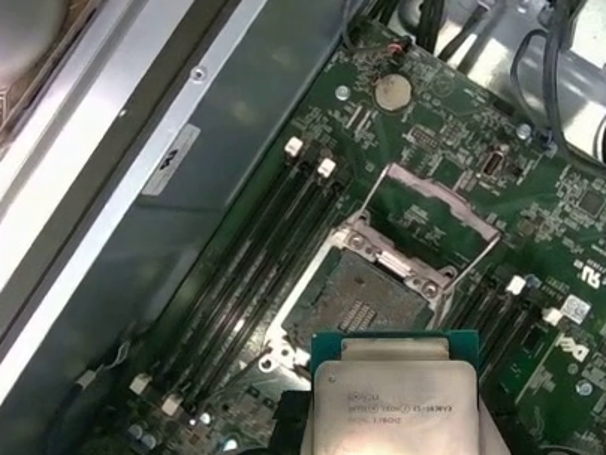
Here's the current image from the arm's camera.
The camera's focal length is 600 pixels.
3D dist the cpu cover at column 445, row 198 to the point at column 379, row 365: 6.6 inches
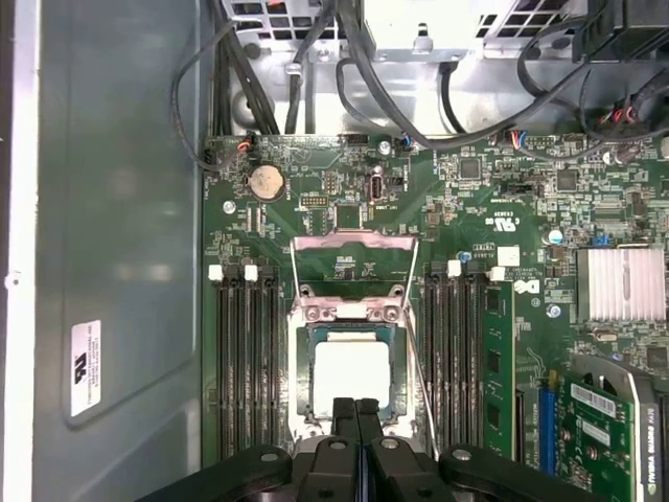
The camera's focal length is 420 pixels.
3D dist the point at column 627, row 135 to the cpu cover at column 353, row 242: 6.9 inches
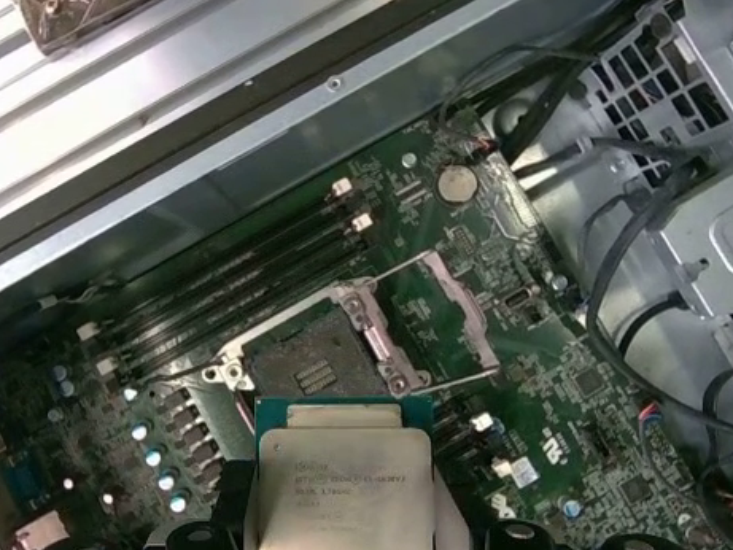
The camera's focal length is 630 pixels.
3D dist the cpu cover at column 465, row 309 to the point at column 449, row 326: 0.5 inches
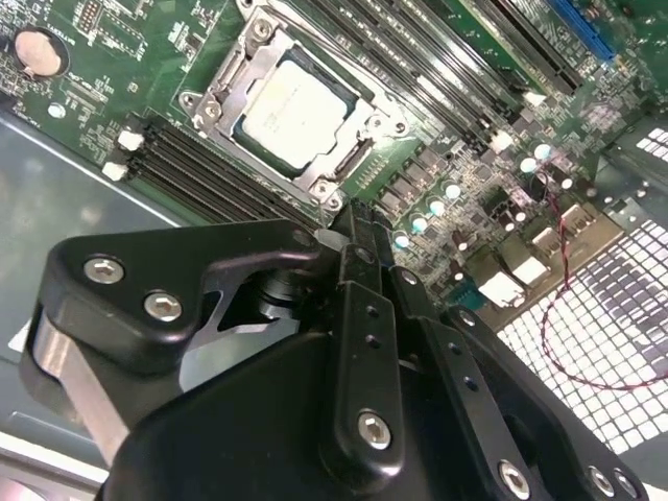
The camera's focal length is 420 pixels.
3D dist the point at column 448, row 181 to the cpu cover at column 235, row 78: 4.9 inches
